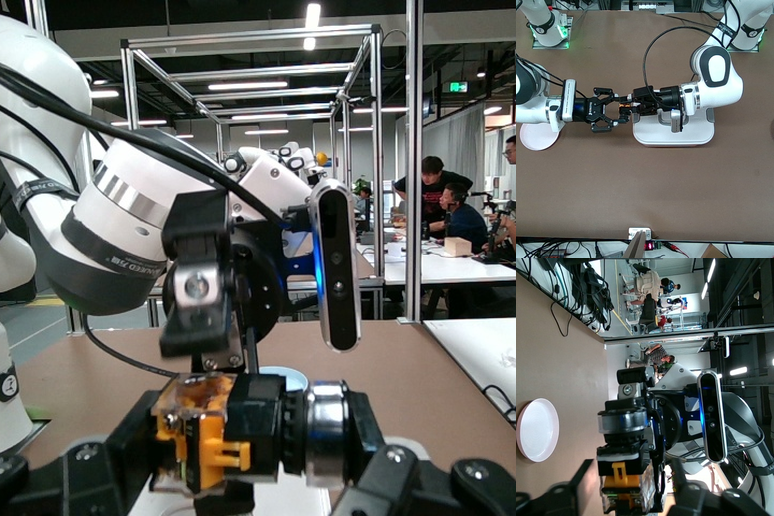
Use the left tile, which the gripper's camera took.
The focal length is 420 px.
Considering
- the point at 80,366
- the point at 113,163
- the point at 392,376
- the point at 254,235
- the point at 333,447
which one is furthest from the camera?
the point at 80,366

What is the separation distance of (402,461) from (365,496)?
0.072ft

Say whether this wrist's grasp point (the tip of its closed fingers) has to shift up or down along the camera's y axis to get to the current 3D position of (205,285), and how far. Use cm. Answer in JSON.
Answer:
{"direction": "up", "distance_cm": 4.9}

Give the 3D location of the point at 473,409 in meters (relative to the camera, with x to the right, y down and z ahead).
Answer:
(0.443, 0.311, 0.821)

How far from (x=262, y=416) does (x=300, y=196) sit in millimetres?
164

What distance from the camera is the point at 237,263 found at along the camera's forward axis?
0.25 metres

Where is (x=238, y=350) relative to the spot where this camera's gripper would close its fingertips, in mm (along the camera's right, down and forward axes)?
(-11, -10, 64)

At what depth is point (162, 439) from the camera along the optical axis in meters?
0.14

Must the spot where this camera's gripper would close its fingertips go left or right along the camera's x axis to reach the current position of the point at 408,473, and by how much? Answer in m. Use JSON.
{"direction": "right", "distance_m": 0.038}

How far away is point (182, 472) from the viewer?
0.13m

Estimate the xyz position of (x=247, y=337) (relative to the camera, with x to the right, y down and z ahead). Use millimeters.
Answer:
(-6, 51, 266)

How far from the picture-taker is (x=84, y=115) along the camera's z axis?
0.785 ft

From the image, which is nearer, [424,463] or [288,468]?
[424,463]

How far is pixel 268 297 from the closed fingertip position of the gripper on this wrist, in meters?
0.10

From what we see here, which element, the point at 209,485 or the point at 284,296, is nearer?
the point at 209,485

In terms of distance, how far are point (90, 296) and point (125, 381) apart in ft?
2.72

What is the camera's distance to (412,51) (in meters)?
1.24

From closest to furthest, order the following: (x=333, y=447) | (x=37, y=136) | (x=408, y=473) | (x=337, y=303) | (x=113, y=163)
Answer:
(x=408, y=473) < (x=333, y=447) < (x=337, y=303) < (x=113, y=163) < (x=37, y=136)

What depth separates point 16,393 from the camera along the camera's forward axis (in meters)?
0.82

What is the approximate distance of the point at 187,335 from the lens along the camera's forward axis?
168 millimetres

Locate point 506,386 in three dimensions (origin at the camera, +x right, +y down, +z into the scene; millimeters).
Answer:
(565, 294, 906)

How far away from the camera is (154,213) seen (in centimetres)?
28.5

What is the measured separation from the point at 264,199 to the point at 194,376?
138mm

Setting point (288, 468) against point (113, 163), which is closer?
point (288, 468)

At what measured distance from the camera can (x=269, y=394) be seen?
142 millimetres

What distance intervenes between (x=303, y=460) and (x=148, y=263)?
213 millimetres

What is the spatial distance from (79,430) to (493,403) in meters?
0.86
